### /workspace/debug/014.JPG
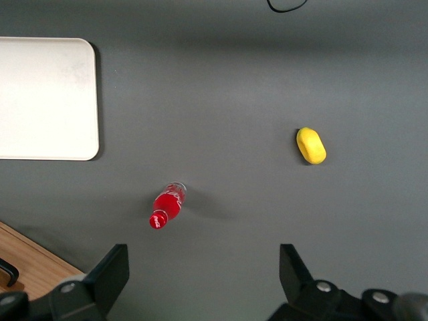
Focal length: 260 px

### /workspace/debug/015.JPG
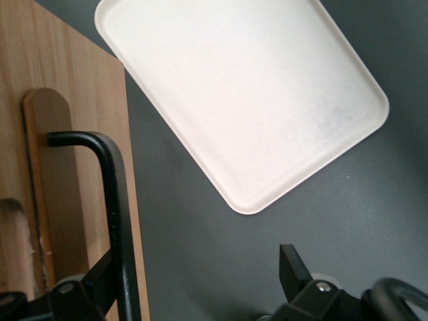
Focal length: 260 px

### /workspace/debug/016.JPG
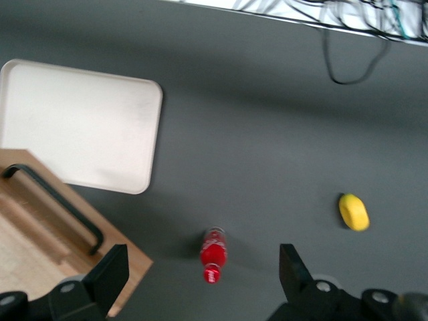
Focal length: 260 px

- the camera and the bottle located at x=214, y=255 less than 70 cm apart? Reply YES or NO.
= YES.
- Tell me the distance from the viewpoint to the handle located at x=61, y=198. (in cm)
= 36.5
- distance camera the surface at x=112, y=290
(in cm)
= 12.1
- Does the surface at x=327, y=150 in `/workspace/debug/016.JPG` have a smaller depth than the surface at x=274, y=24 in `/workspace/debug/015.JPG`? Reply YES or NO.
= NO.
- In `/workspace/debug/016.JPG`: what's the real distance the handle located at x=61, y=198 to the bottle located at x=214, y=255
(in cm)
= 28.0
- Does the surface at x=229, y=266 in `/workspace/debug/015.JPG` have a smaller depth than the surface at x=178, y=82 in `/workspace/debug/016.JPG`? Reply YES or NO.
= YES.
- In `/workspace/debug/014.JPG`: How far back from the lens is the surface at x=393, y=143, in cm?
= 59.7
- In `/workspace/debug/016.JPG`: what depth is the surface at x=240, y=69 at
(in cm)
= 59.9
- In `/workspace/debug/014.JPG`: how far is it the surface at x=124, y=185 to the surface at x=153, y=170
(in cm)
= 7.8
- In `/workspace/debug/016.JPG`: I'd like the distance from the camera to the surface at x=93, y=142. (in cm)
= 61.5
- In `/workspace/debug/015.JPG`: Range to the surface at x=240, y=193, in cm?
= 39.3
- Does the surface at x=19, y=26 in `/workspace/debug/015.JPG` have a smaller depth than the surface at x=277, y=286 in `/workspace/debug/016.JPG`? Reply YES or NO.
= YES.
